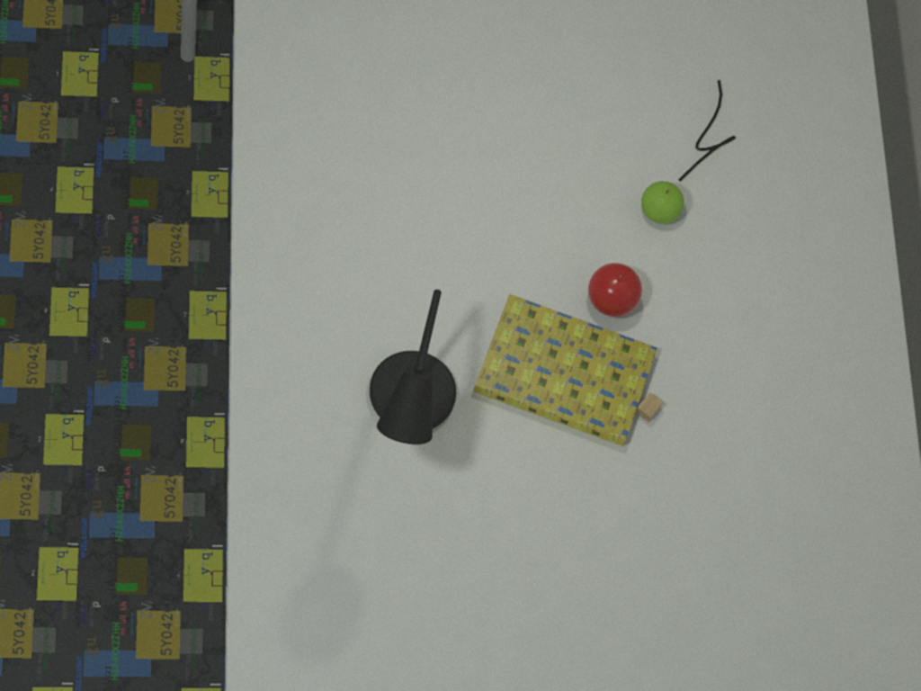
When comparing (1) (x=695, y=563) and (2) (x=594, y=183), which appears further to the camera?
(2) (x=594, y=183)

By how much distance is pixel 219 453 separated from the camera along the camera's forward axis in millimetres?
4318

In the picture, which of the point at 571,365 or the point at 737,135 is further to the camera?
the point at 737,135

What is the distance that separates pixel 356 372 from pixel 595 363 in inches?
14.27

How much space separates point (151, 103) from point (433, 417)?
136.8cm

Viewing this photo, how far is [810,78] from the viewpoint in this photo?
12.627ft

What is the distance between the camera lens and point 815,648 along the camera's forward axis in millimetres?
3441

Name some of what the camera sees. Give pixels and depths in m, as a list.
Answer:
- book (565, 370): 3.551 m

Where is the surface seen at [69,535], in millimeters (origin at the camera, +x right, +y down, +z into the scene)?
(-701, 341, 4218)

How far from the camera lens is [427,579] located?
3.413 m

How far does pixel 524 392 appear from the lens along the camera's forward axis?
3.528 m

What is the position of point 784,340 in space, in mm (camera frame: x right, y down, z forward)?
(503, -8, 3644)

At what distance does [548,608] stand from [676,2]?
108.0 cm

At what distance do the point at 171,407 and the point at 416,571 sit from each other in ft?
3.485

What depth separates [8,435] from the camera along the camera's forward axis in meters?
4.283

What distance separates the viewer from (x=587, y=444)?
353.1 centimetres

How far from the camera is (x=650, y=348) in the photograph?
3.583m
